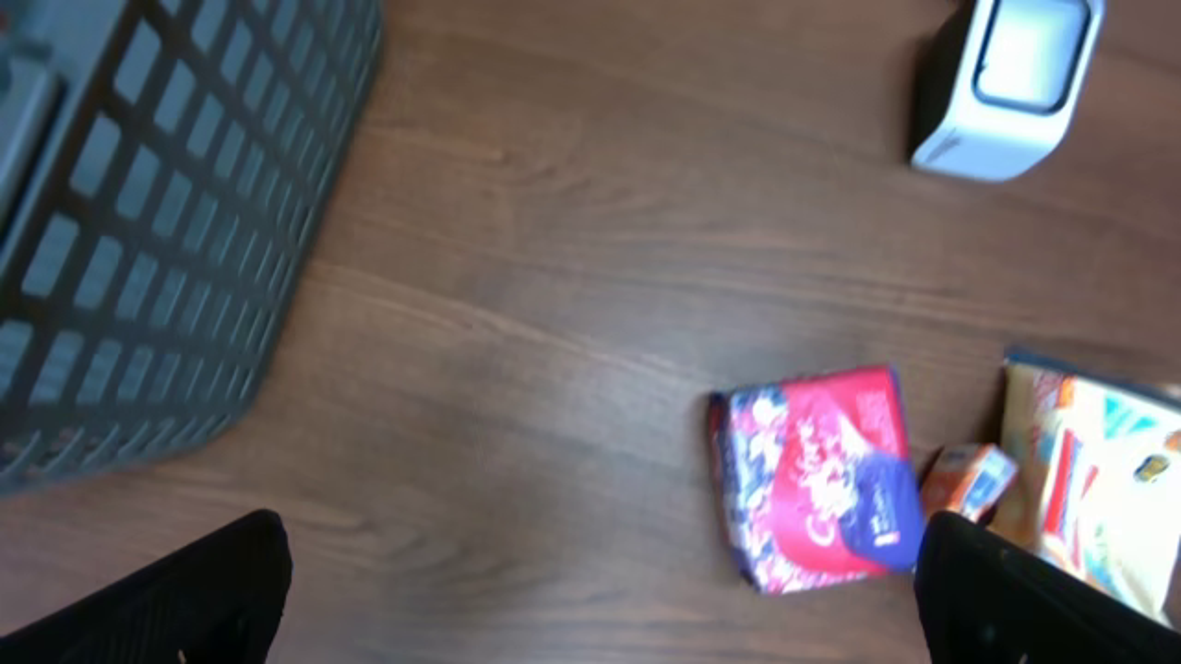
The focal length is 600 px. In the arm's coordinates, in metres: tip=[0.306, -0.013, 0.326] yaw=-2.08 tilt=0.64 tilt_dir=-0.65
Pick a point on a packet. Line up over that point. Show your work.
Packet: pixel (814, 476)
Going straight down, the gripper lands at: (540, 465)
Gap right in the picture ~ 0.173 m
Gap up in the picture ~ -0.003 m
Picture right, in the arm's axes = (cos(yaw), sin(yaw)) = (cos(-2.08), sin(-2.08)) = (-0.487, -0.873)
Picture up, in the arm's axes = (-sin(yaw), cos(yaw)) = (0.873, -0.487)
Move = gap right * picture right + gap up * picture up = 0.173 * (-0.487, -0.873) + (-0.003) * (0.873, -0.487) = (-0.087, -0.150) m
New position = tip + move = (0.306, -0.013) + (-0.087, -0.150) = (0.219, -0.163) m
Distance to move = sqrt((-0.087)**2 + (-0.150)**2) = 0.173 m
Already lined up (within 0.02 m)? 0.173 >= 0.02, so no
